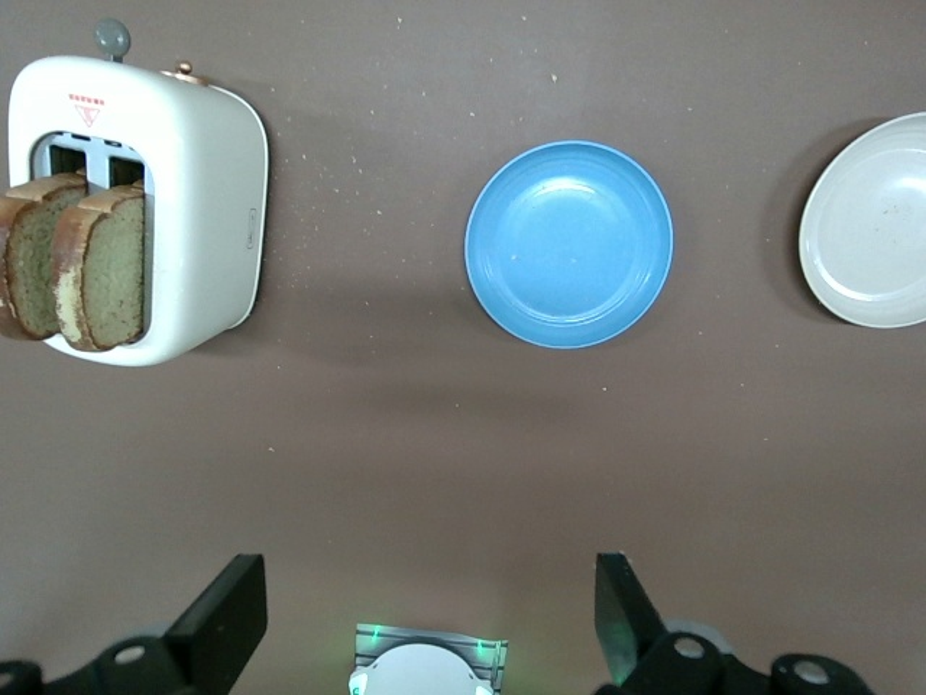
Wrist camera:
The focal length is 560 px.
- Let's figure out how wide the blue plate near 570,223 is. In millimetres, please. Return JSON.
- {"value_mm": 198}
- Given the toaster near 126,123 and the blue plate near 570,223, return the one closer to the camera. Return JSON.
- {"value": "toaster"}
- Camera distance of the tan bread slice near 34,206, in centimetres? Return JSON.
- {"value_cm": 35.6}
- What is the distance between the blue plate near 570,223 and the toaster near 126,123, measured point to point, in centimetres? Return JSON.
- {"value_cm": 37.5}
